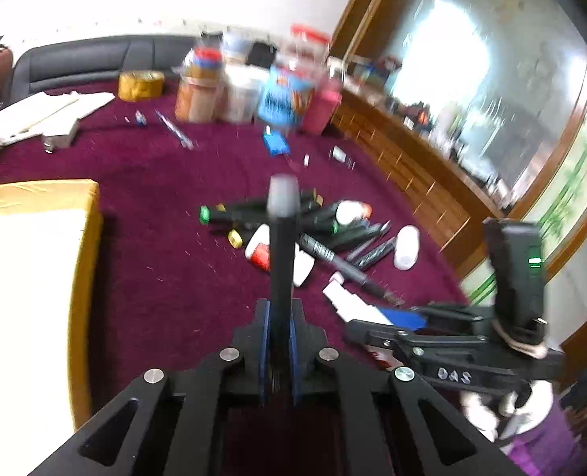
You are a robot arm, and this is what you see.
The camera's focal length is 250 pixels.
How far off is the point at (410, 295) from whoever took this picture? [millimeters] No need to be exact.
288 millimeters
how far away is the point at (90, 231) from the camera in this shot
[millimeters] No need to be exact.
143 millimeters
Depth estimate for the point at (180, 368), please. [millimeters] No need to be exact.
138 millimeters
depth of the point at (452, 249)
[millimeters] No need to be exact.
845 millimeters
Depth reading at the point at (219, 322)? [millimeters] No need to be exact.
175 millimeters
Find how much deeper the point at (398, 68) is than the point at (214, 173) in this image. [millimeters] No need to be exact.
717 millimeters
